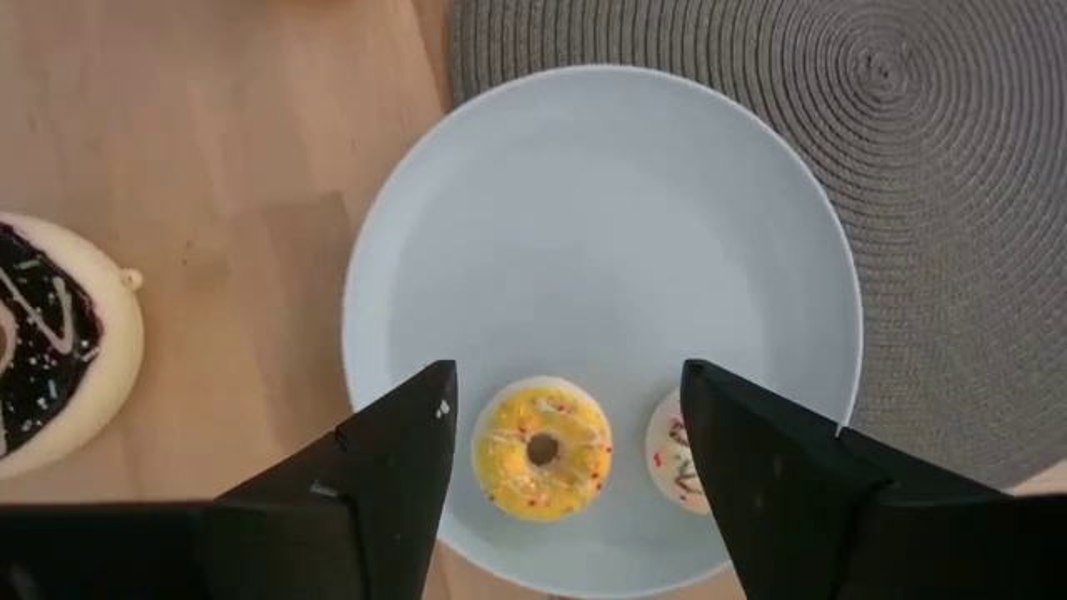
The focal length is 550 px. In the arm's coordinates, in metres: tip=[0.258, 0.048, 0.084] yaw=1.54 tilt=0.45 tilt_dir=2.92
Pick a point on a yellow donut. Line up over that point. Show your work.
Yellow donut: pixel (542, 450)
Spot straight below the gripper: (536, 371)
Error right in the picture ~ 0.003 m
Error up in the picture ~ -0.029 m
Picture right, in the arm's axes = (cos(yaw), sin(yaw)) = (cos(1.54), sin(1.54)) = (0.031, 1.000)
Picture up, in the arm's axes = (-sin(yaw), cos(yaw)) = (-1.000, 0.031)
Move = error right * picture right + error up * picture up = 0.003 * (0.031, 1.000) + (-0.029) * (-1.000, 0.031) = (0.029, 0.002) m
Target = tip + move = (0.258, 0.048) + (0.029, 0.002) = (0.287, 0.050) m
Length of the move = sqrt(0.029**2 + 0.002**2) = 0.029 m
Lined up before moving (within 0.02 m)? 0.029 >= 0.02, so no
